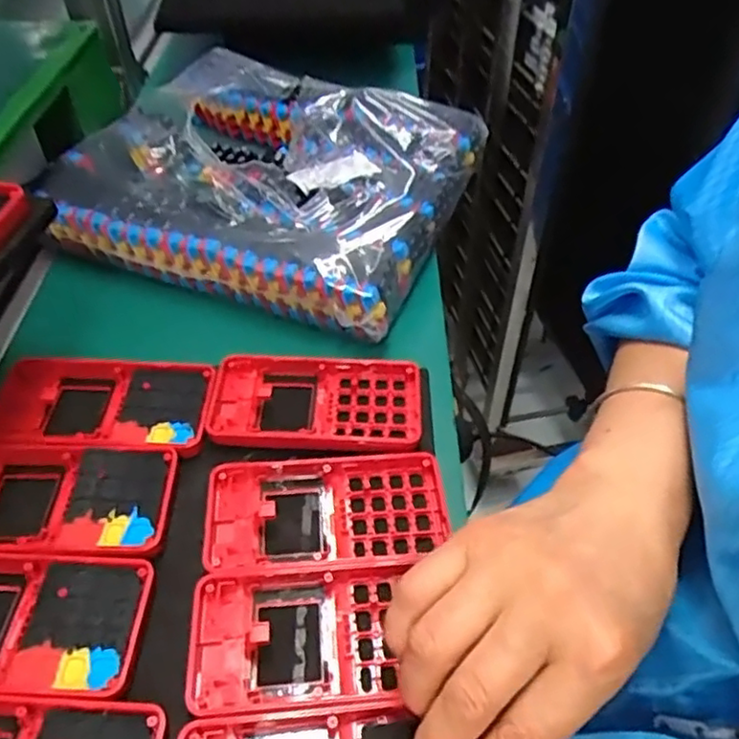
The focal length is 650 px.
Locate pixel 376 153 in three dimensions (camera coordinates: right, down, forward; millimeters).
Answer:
(6, -178, 531)

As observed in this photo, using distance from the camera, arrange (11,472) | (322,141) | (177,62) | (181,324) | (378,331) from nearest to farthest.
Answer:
(11,472) < (378,331) < (181,324) < (322,141) < (177,62)

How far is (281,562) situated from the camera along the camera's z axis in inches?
12.45

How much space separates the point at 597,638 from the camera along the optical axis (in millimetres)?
217

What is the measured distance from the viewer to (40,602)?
11.75 inches

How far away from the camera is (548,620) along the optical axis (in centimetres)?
22.3

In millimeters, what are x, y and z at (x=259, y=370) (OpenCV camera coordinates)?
(-68, 1, 402)

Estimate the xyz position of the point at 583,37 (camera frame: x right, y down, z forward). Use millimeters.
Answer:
(203, -315, 612)

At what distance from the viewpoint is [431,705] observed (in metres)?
0.235

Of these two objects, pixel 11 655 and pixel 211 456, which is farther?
pixel 211 456

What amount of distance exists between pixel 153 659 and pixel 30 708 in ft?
0.165

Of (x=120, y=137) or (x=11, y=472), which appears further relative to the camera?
(x=120, y=137)

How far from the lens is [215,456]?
0.367 metres

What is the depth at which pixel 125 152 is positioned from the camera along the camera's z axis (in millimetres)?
550

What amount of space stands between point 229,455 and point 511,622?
7.73 inches

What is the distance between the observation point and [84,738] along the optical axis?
10.32 inches

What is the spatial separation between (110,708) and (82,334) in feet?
0.897

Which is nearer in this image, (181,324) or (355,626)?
(355,626)

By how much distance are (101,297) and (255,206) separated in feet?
0.428

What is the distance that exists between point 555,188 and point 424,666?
61.4cm

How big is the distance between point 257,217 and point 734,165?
0.299 metres

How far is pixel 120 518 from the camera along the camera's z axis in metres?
0.330

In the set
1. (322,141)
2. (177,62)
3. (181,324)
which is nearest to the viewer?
(181,324)
